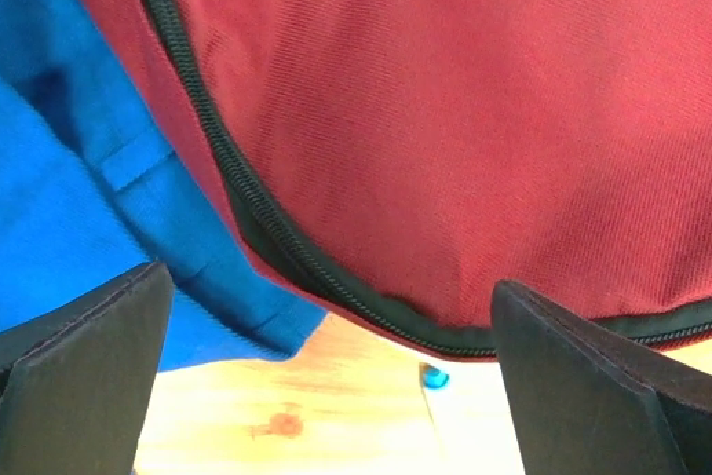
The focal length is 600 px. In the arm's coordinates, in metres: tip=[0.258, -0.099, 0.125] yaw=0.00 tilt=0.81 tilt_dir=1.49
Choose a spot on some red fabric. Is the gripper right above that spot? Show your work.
Red fabric: pixel (555, 76)
Going straight down, the gripper lands at: (321, 276)
Error right in the image ≈ 0.075 m
Error up in the image ≈ 0.061 m
Image right, in the arm's axes = (cos(yaw), sin(yaw)) = (cos(0.00), sin(0.00)) = (1.000, 0.000)
Image up, in the arm's axes = (-sin(yaw), cos(yaw)) = (0.000, 1.000)
Move = error right × image right + error up × image up = 0.075 × (1.000, 0.000) + 0.061 × (0.000, 1.000) = (0.075, 0.061) m
Goal = tip + move = (0.258, -0.099) + (0.075, 0.061) = (0.333, -0.038) m
Length of the move = √(0.075² + 0.061²) = 0.097 m
Lined up (within 0.02 m)? 0.097 ≥ 0.02, so no
